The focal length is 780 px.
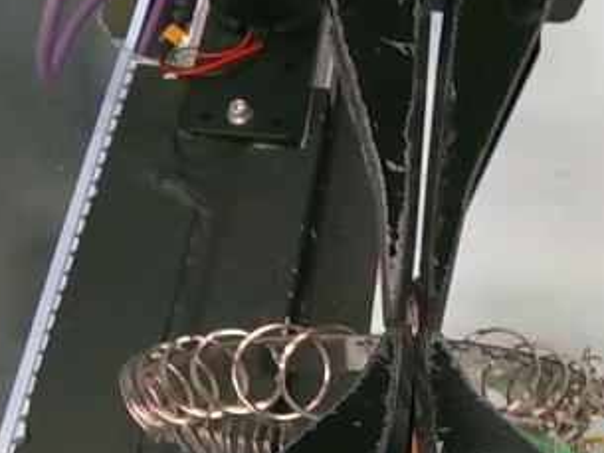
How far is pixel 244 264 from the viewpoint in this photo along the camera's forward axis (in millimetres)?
418

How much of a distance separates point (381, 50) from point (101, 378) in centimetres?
30.4

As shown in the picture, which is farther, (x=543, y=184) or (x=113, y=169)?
(x=113, y=169)

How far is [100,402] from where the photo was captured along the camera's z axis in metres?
0.40

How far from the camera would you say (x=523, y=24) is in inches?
5.25

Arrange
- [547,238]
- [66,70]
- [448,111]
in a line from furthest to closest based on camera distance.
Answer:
[66,70] → [547,238] → [448,111]

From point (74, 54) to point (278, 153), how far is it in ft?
0.49

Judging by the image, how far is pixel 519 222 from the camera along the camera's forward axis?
410 millimetres

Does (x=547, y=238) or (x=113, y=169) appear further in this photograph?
(x=113, y=169)

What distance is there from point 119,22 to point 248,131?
0.405 feet

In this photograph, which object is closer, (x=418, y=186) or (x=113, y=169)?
(x=418, y=186)

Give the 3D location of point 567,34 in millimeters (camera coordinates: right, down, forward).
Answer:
(163, -119, 462)

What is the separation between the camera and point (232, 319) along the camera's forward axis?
1.330ft

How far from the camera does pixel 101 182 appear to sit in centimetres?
45.4

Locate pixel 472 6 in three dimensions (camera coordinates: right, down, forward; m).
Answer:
(0.029, -0.038, 0.132)

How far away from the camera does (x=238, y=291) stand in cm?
41.2

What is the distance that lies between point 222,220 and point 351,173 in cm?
7.6

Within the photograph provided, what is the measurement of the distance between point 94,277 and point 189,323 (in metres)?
0.06

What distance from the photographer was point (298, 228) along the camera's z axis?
0.42 metres

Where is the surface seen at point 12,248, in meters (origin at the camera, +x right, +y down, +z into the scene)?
(-0.154, 0.012, 0.444)

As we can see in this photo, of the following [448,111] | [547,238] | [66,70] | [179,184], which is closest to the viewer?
[448,111]

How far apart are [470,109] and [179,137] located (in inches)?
13.06

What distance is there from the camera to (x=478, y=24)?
0.13m
